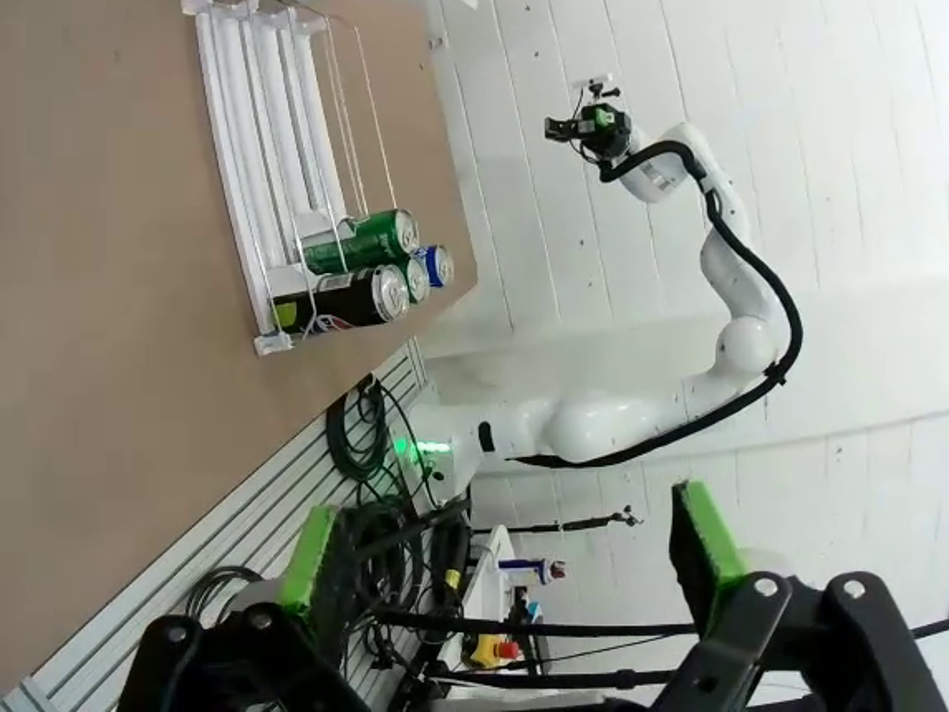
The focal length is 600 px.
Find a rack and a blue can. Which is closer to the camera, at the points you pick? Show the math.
Rack: pixel (282, 173), depth: about 61.8 cm
Blue can: pixel (436, 257), depth: about 68.4 cm
Comparison: 61.8 < 68.4
Closer to the camera: rack
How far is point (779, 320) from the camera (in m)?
0.995
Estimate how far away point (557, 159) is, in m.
2.040
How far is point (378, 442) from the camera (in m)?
1.024
